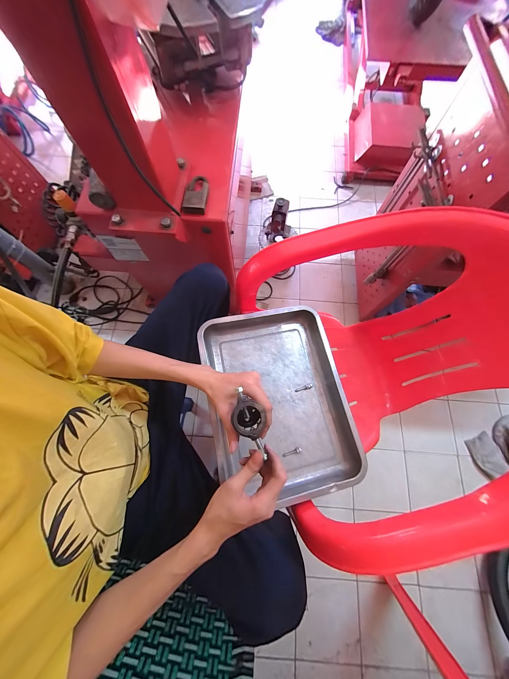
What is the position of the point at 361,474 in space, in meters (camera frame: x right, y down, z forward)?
(0.211, 0.266, 0.452)

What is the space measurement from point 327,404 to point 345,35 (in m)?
2.679

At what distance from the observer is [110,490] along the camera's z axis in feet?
1.076

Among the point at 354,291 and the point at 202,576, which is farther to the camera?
the point at 354,291

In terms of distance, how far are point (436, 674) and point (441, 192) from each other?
54.28 inches

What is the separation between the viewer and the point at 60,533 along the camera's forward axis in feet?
0.800

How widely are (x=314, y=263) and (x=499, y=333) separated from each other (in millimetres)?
858

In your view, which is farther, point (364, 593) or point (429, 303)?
point (364, 593)

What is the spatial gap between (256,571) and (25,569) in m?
0.332

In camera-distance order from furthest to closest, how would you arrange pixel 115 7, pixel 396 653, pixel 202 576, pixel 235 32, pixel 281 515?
pixel 396 653, pixel 235 32, pixel 281 515, pixel 202 576, pixel 115 7

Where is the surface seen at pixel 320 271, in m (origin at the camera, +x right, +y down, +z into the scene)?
(0.320, -0.331, 1.118)

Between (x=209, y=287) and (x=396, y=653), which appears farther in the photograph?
(x=396, y=653)

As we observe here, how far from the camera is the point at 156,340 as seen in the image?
20.07 inches

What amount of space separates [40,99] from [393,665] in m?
3.226

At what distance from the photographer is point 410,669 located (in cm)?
69.4

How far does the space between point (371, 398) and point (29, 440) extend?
608 mm

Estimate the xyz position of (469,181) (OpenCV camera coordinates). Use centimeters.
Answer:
(43.8, -32.3, 46.8)

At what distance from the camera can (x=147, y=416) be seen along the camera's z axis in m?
0.510

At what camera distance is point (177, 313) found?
51.9 centimetres

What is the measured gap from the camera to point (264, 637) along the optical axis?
12.96 inches

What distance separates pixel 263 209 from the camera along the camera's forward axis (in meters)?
1.231

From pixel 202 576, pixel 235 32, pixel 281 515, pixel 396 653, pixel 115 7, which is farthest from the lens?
pixel 396 653

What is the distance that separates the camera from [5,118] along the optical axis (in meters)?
1.288
